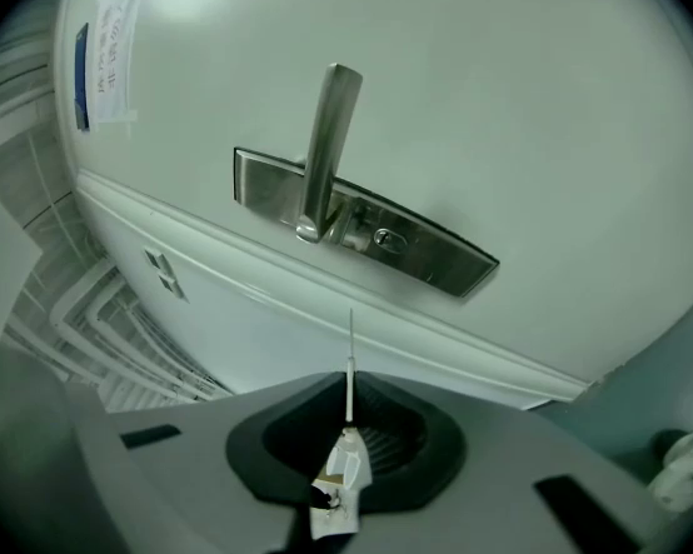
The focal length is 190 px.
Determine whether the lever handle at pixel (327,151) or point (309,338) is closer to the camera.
The lever handle at pixel (327,151)

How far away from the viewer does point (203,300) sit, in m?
0.468 m

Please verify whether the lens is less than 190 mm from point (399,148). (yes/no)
Yes

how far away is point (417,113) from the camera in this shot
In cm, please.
11.8 cm

